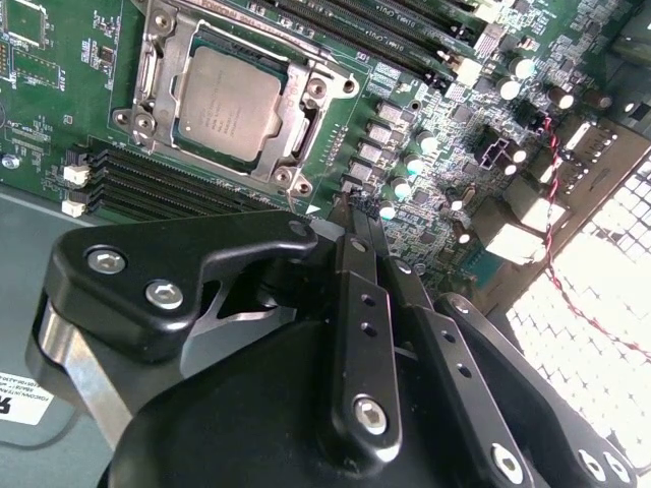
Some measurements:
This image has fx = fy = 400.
range to pixel (51, 343) (centimeters): 7.3
estimated depth of the silvery cpu cover at (290, 109) (centimeters): 18.0
camera distance the perforated panel at (590, 276) minus pixel (320, 359) (centimeters): 8.6
pixel (423, 132) or pixel (58, 348) in front: pixel (58, 348)
sensor-to-pixel (161, 366) distance (centimeters): 7.0
pixel (30, 90) z distance from camera (centimeters): 18.7
